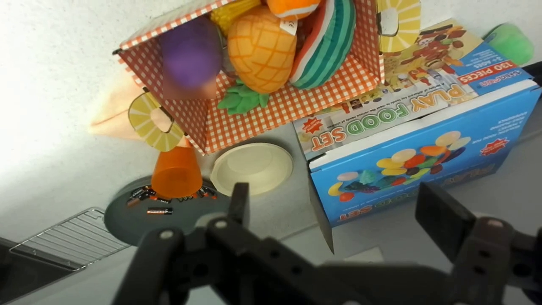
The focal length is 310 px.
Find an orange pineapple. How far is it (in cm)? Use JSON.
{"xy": [260, 42], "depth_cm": 33.8}
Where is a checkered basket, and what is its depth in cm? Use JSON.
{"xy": [215, 129], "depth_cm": 45.1}
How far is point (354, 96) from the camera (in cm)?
40.7
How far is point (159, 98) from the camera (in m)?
0.36
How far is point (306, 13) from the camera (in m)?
0.33
